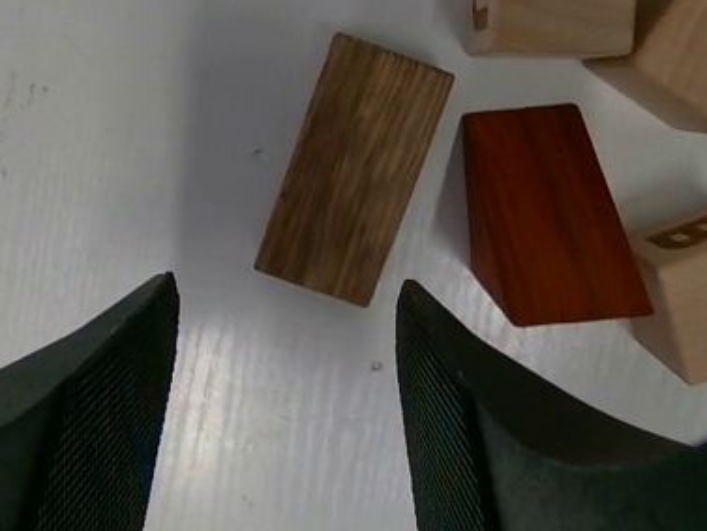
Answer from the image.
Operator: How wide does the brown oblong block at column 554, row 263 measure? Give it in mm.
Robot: 33 millimetres.
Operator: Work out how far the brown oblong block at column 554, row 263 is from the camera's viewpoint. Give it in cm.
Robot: 15.8 centimetres.
